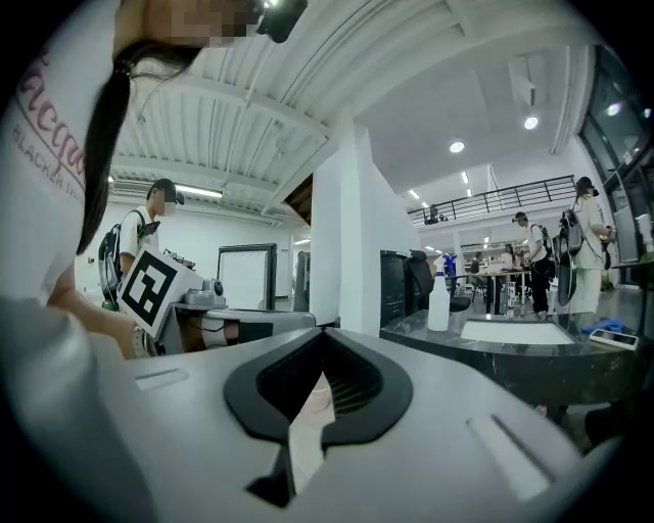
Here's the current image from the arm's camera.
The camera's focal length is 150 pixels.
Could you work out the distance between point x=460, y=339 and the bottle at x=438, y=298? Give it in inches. 6.2 inches
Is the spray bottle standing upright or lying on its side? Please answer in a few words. Standing upright
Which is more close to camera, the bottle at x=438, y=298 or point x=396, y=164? The bottle at x=438, y=298
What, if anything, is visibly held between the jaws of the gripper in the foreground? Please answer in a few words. Nothing visible
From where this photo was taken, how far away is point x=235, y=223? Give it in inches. 138.4 inches
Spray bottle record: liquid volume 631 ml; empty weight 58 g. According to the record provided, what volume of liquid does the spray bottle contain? The spray bottle contains 631 ml of liquid.
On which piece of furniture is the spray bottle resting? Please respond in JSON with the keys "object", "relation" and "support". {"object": "spray bottle", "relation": "on", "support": "dark table"}
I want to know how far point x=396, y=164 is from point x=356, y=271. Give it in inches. 232.0 inches
